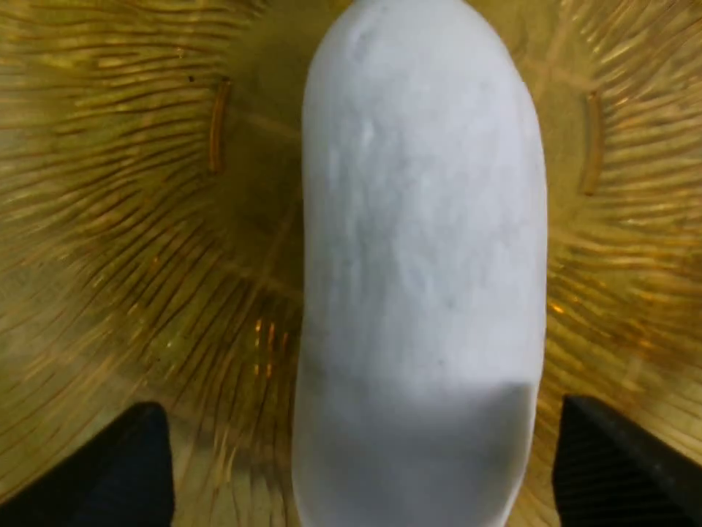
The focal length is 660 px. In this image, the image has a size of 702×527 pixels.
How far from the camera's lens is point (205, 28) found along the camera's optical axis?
7.20 inches

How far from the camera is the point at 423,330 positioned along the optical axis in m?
0.123

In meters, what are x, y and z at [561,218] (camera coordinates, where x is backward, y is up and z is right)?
(-0.174, 0.012, 0.054)

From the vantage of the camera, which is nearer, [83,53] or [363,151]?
[363,151]

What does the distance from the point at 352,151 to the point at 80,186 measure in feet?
0.293

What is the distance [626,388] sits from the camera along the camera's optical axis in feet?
0.540

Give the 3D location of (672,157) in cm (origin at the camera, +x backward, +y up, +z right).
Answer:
(-17.3, 2.7, 8.2)

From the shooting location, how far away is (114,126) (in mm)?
182

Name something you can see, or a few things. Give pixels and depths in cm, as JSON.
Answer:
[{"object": "radish", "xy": [420, 248], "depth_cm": 12.4}]

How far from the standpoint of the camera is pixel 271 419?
0.551 feet

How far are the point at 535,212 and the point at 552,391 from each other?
56mm

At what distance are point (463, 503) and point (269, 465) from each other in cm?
5.9

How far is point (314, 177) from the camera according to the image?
0.133m

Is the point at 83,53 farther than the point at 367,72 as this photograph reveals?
Yes

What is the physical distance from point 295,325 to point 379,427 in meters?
0.053

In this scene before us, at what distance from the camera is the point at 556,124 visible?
0.177 metres

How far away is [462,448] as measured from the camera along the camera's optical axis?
0.407 feet
